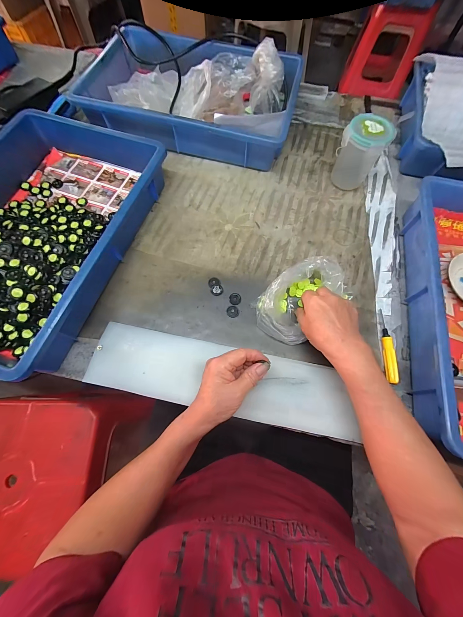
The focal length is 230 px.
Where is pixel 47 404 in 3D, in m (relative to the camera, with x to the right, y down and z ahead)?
(-0.376, 0.196, 0.478)

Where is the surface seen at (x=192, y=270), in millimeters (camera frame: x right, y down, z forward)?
(-69, -67, 414)

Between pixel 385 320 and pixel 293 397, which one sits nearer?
pixel 293 397

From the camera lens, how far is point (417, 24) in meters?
1.063

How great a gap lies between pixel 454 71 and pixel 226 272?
1.778 ft

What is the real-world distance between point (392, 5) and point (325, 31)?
851 millimetres

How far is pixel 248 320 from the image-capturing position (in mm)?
380

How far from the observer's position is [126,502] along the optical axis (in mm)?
248

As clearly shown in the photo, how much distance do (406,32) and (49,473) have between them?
211.6 cm

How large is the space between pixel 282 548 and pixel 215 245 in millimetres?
410

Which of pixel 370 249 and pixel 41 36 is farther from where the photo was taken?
pixel 41 36

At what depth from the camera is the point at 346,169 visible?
0.464 metres

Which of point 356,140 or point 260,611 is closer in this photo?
point 260,611

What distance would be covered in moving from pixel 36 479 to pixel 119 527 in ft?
1.029

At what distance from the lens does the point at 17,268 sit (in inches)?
13.49

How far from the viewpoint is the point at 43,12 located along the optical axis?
3.983 feet

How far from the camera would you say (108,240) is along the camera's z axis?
1.119 feet

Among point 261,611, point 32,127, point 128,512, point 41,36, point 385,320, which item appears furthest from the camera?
point 41,36

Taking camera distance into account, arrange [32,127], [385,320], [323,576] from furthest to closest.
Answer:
[32,127], [385,320], [323,576]

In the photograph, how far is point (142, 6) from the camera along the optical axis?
120.4cm

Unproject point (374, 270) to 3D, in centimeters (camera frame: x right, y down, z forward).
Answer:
(25.9, -6.9, 42.3)

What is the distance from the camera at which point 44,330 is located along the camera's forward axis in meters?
0.288

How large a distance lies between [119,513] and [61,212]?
465 mm
